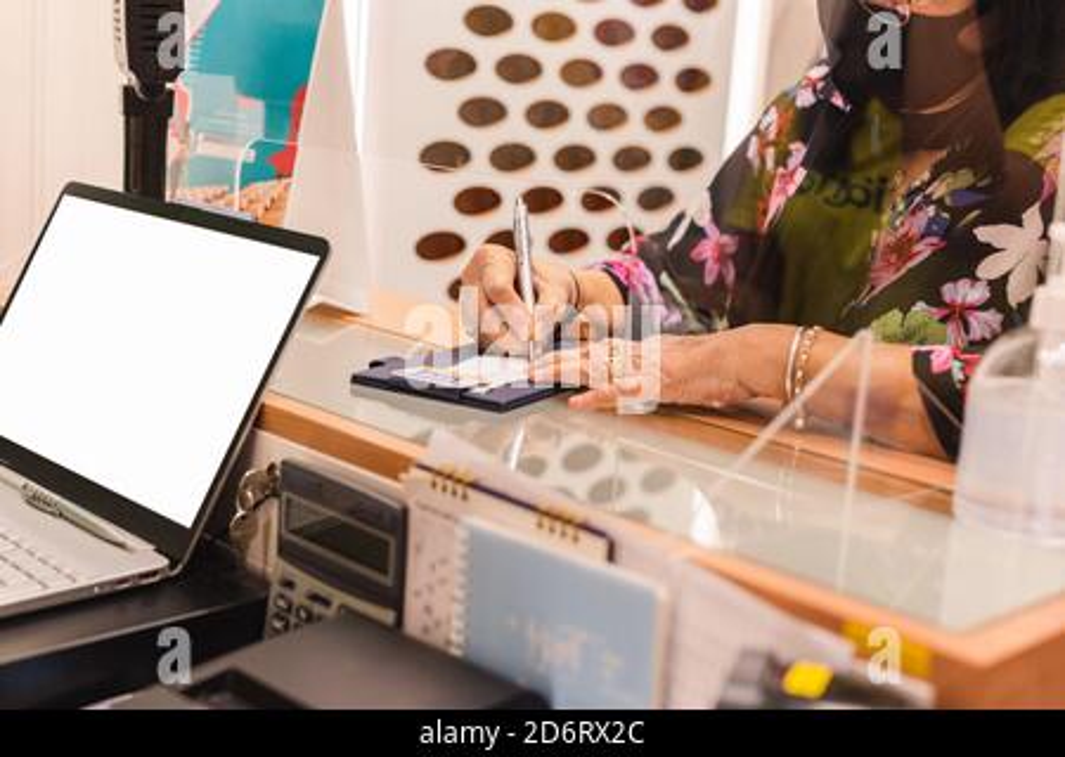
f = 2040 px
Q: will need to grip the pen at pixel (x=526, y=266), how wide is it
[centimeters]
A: Around 0.9 cm, I'd say.
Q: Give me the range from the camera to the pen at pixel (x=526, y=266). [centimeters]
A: It's 157.1 cm away.
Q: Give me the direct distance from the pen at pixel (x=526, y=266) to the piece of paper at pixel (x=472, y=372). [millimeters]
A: Just about 132 mm.
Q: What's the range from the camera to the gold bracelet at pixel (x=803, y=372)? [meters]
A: The camera is 1.410 m from the gold bracelet at pixel (x=803, y=372).
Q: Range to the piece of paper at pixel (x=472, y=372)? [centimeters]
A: Depth: 147.6 cm.
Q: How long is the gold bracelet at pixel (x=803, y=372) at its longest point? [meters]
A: around 0.070 m
